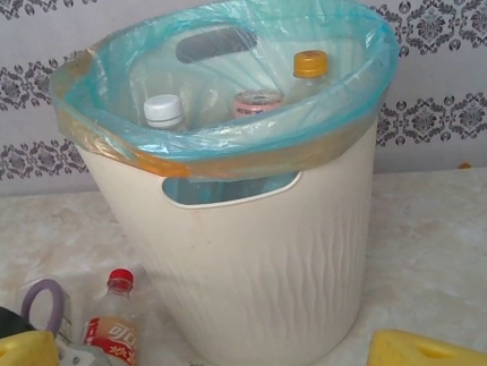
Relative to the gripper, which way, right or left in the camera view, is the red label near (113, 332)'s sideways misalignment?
left
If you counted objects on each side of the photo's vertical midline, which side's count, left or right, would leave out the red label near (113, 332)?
right
